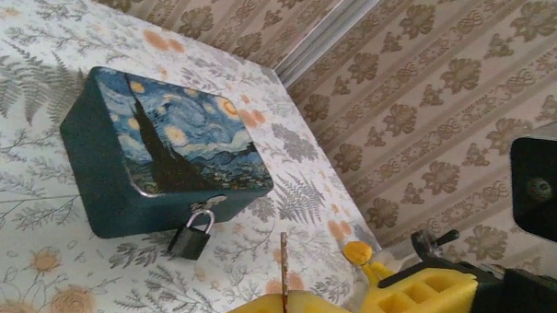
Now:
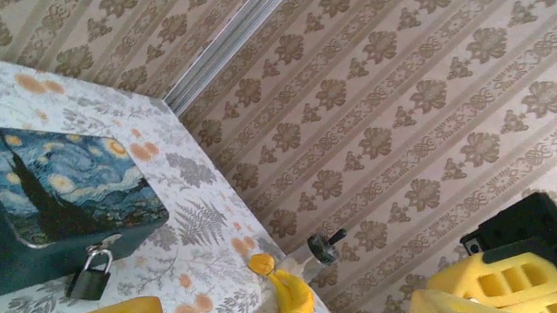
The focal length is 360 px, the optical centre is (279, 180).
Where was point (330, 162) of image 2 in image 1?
[448, 153]
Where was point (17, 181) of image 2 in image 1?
[136, 127]
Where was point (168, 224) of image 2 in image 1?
[268, 195]
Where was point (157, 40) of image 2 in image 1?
[277, 5]
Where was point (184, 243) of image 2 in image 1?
[281, 217]
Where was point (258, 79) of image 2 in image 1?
[376, 54]
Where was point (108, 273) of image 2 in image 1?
[208, 235]
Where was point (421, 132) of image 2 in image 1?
out of view
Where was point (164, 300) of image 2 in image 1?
[257, 272]
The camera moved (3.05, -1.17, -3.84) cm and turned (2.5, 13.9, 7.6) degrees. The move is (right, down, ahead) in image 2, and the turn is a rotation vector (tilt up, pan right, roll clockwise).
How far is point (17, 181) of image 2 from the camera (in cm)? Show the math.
Same point in image 1: (136, 127)
Lens distortion: small
Corrected for the turn = (136, 127) rotated by (-2.5, -13.9, -7.6) degrees = (17, 165)
Shift in y = 165 - 181 = -16 px
Pixels from centre = 165 - 180 = -15 px
Depth = (focal length * move down - pixels from centre * move ahead) / shift = (360 * (-1.17) - (-15) * (-3.84)) / (-16) = (-421.2 - 57.6) / (-16) = -478.8 / (-16) = 29.9 cm
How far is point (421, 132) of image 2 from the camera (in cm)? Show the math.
Same point in image 1: out of view, so can't triangulate
Depth by eye: about 71.2 cm
